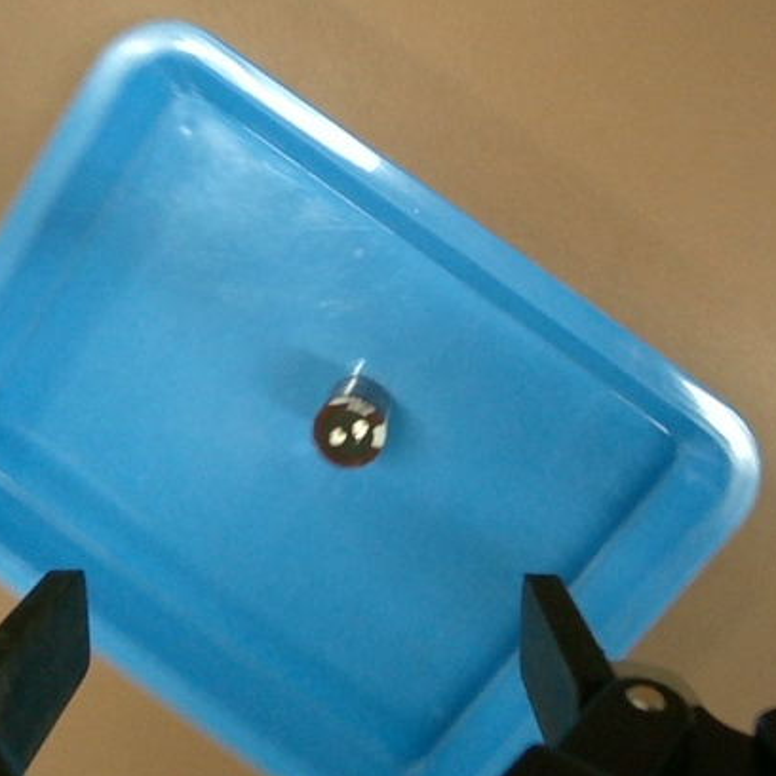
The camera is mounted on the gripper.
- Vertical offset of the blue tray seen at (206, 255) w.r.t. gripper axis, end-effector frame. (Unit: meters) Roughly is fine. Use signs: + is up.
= +0.08
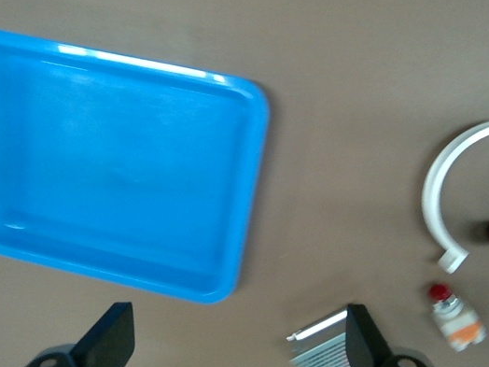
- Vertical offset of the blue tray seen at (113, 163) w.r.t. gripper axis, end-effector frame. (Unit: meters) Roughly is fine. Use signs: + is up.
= +0.07
